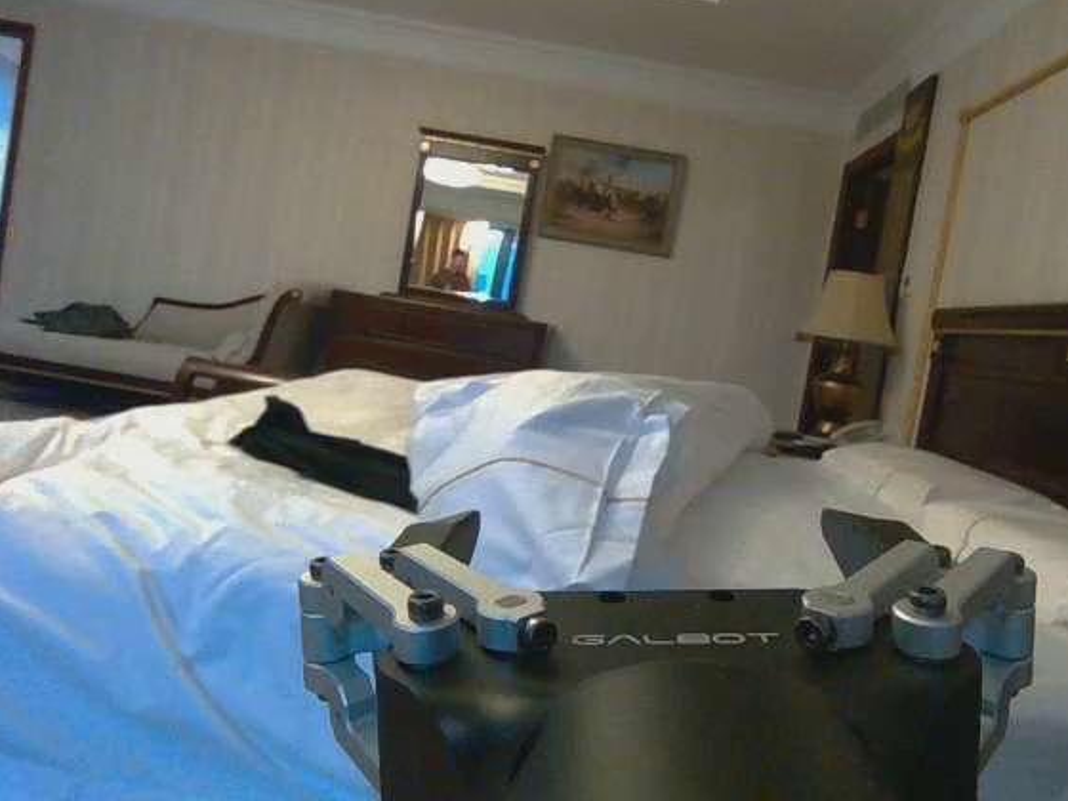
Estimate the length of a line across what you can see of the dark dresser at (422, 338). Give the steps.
True span ~ 111.7 cm
Edges: (330, 329), (542, 350)
Apparent span = sqrt((542 - 330)**2 + (350 - 329)**2) = 213 px
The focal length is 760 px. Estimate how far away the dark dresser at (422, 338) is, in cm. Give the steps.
Depth = focal length * true span / apparent span = 760 * 111.7 / 213 = 398.6 cm
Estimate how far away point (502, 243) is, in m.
4.400
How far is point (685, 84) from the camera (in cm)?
441.4
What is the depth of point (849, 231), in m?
4.304
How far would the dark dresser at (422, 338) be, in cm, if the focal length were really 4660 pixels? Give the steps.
Depth = focal length * true span / apparent span = 4660 * 111.7 / 213 = 2443.8 cm
